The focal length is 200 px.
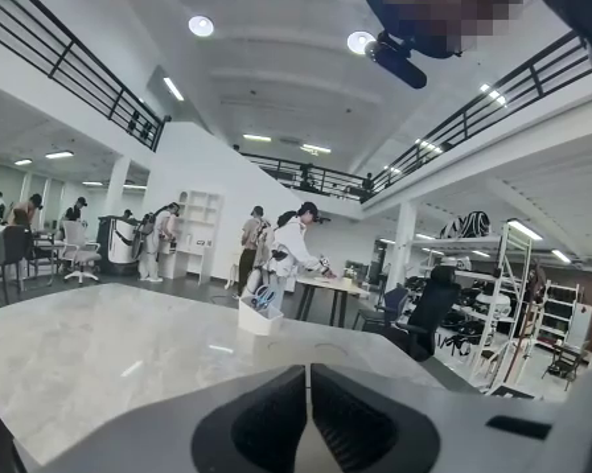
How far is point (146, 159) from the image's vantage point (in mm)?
3885

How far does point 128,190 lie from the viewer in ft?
17.385

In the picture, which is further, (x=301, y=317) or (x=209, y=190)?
(x=209, y=190)

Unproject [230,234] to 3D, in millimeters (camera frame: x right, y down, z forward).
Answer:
(-1355, -56, 4064)

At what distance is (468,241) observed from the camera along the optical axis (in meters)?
1.908

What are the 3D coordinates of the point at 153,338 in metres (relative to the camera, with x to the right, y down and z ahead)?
(-0.360, 0.245, 0.401)

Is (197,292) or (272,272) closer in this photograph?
(272,272)

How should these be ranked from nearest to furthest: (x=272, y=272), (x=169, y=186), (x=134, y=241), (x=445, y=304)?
(x=445, y=304), (x=272, y=272), (x=134, y=241), (x=169, y=186)

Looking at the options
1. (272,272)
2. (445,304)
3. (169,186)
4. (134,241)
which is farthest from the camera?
(169,186)

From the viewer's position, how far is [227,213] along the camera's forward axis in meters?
4.087

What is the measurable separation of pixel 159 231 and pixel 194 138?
92.34 inches

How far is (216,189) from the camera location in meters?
4.096

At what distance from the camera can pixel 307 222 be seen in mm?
1892

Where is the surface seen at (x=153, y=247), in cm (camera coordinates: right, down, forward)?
(-254.8, 14.2, 318.5)

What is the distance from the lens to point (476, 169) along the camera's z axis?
1840mm

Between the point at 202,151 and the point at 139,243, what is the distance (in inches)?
93.24

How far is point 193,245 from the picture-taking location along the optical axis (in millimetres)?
3938

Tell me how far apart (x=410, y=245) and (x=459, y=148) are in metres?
1.771

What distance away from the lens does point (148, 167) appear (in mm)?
4033

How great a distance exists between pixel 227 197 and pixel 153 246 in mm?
1738

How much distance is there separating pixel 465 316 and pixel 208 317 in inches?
118.50

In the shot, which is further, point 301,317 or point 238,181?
point 238,181

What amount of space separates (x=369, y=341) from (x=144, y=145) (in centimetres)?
535.2
